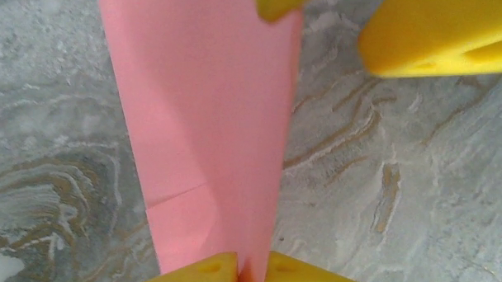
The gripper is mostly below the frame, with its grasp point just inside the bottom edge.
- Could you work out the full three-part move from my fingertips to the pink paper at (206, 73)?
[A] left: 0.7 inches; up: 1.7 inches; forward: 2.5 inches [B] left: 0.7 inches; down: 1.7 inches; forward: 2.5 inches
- A
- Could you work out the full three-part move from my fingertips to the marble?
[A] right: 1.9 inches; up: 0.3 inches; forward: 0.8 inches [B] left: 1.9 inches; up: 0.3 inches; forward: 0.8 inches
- A
